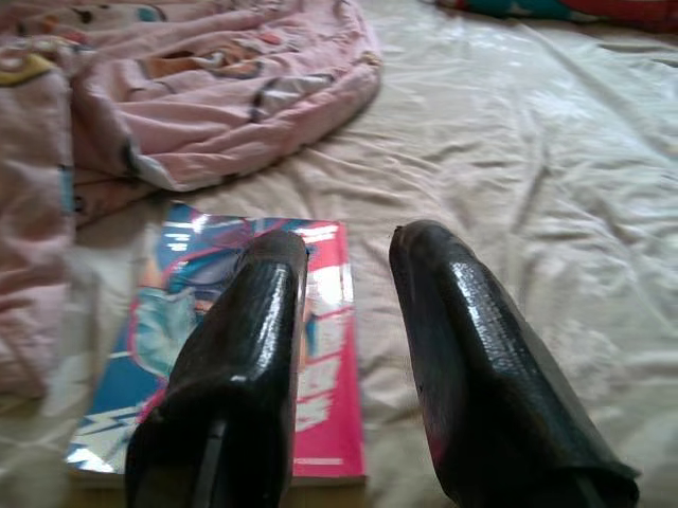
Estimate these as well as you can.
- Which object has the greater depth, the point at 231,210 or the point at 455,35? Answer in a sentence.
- The point at 455,35 lies farther out.
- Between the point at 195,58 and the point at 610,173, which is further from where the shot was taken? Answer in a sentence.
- The point at 195,58 is farther.
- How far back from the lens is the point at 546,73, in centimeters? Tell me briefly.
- Close to 70.8 cm.
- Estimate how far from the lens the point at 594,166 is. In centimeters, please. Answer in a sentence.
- The depth is 48.2 cm.
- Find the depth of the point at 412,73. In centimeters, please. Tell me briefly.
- Approximately 67.0 cm.
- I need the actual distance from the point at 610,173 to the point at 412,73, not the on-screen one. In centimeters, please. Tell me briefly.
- Estimated: 33.4 cm.
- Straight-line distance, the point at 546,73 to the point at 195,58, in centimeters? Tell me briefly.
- Roughly 56.6 cm.
